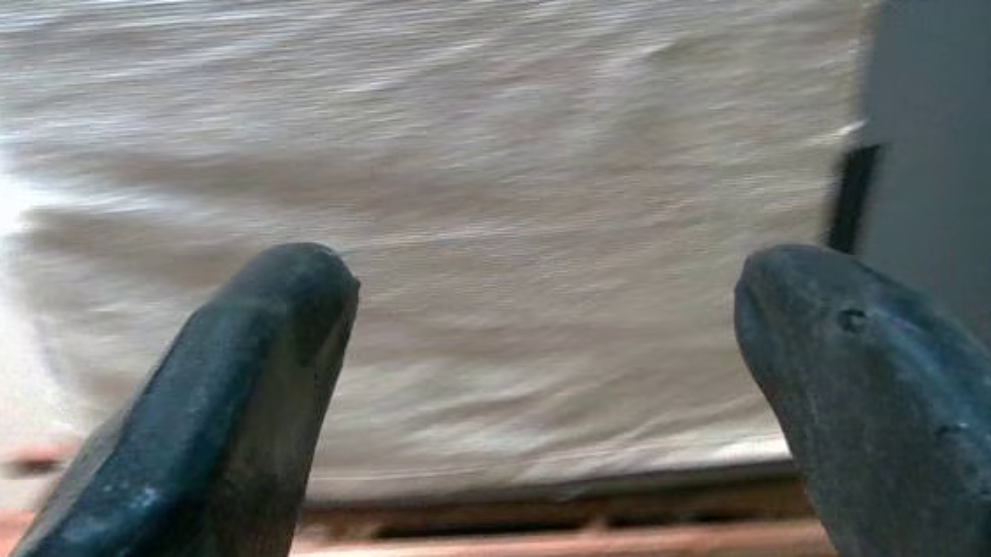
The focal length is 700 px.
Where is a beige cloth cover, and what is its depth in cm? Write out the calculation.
Position in the image: (447, 69)
Edge pixels: (0, 151), (842, 151)
Size in pixels = 842 − 0 = 842 px
Physical size ≈ 33.5 cm
Depth = focal length × physical size / size in pixels = 700 × 33.5 / 842 = 27.9 cm
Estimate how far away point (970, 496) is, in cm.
5.7
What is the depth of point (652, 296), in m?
0.298
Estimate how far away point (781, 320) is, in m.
0.088
